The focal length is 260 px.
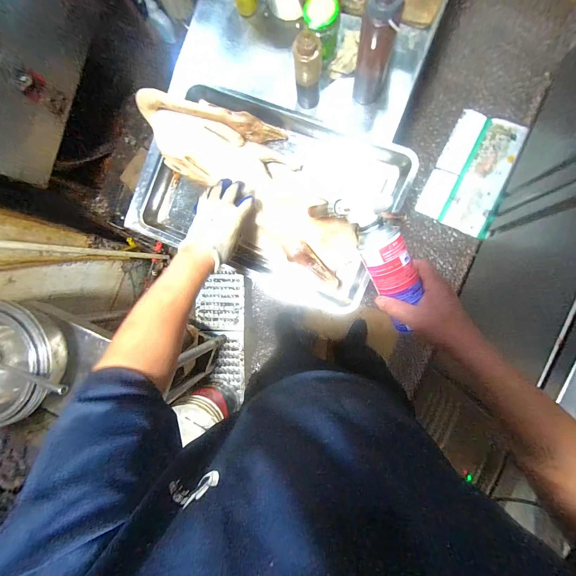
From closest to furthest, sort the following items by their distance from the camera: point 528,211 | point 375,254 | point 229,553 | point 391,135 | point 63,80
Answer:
1. point 229,553
2. point 375,254
3. point 391,135
4. point 528,211
5. point 63,80

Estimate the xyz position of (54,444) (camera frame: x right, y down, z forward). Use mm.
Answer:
(-216, 145, 244)

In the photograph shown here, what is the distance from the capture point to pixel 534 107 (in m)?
1.251

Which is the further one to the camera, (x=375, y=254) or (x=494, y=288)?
(x=494, y=288)

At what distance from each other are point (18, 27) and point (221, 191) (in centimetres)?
130.3

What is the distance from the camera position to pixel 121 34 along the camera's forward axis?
1266mm

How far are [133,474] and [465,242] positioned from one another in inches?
60.38

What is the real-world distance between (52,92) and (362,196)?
1.478 meters

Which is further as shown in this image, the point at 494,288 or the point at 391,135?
the point at 494,288

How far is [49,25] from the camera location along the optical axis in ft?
3.523

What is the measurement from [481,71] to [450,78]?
0.576 ft

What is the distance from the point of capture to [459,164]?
4.330ft

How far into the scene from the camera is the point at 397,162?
607 millimetres

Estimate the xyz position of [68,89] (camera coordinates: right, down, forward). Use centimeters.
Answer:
(-101.9, -92.1, 122.0)

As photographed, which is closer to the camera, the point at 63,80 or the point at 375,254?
the point at 375,254

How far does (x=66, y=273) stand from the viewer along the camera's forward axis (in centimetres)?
111.8

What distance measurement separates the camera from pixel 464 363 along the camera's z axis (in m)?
0.373

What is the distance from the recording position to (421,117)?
1.371 metres

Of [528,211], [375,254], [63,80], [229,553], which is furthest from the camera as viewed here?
[63,80]

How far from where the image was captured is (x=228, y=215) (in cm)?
47.6

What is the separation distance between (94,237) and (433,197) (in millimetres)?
1635

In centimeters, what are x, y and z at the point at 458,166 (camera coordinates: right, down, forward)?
(85.2, -60.7, 132.0)

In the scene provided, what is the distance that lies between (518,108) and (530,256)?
928 mm
